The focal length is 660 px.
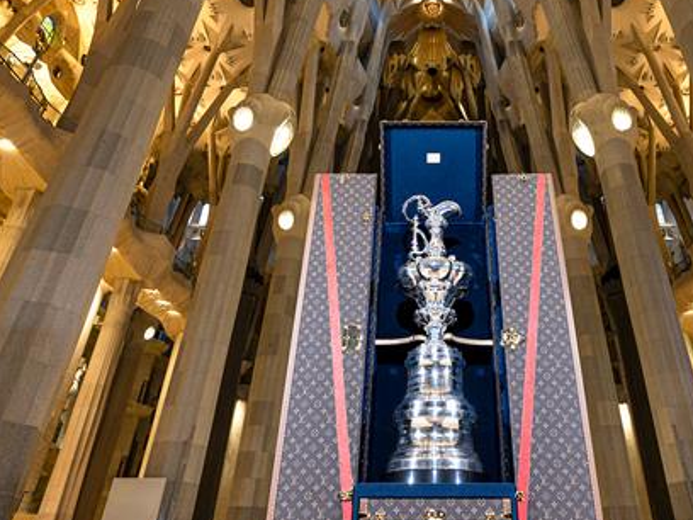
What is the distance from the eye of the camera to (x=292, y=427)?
4361mm

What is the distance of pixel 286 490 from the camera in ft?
13.6

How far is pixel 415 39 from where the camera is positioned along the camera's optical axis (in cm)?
3050

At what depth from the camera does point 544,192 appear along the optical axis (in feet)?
15.9

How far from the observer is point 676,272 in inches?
795

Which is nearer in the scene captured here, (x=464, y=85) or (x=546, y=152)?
(x=546, y=152)

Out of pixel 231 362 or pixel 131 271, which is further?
pixel 231 362

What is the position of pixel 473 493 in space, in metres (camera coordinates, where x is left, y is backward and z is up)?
(-0.72, -3.74, -1.30)

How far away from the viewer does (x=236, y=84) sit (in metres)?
21.4

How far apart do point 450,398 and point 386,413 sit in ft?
2.69

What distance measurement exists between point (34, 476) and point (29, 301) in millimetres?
16832

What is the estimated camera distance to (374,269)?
4.79 metres

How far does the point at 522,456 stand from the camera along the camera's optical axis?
4086mm

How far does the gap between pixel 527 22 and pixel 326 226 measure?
18.0 metres

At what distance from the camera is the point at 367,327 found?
4.61 metres

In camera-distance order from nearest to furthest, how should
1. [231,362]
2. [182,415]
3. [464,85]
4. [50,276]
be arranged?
[50,276], [182,415], [231,362], [464,85]

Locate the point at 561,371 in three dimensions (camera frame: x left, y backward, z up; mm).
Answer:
(-1420, -4239, -728)

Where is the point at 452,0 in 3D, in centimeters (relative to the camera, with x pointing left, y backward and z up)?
(-465, -2753, 1130)

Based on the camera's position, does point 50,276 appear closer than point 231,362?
Yes

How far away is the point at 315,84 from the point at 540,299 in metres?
17.3

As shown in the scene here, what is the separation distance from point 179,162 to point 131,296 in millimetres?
3877

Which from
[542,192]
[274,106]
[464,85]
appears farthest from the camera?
[464,85]

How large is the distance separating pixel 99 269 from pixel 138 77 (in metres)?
2.66
